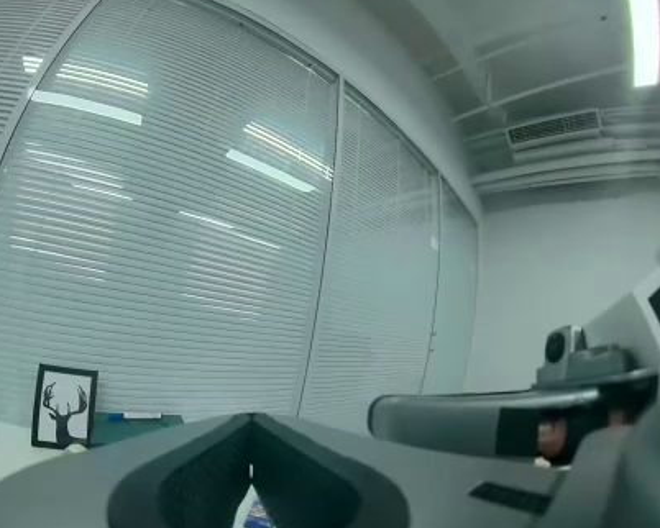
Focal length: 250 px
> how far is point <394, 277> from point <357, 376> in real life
21 inches
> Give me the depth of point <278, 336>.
31 inches
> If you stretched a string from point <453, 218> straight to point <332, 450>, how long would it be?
93 inches
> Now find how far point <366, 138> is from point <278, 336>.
44 inches
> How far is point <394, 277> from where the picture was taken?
53 inches
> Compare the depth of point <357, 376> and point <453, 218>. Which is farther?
Point <453, 218>
